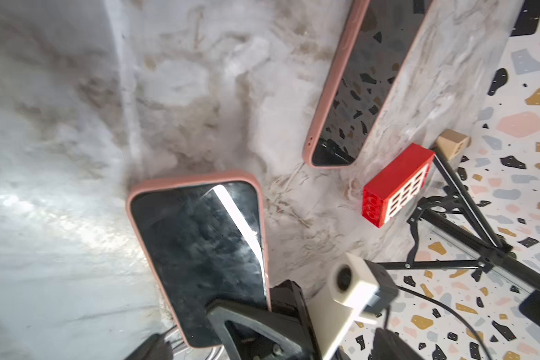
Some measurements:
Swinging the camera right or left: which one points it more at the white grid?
right

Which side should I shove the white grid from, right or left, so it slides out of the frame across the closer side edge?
left

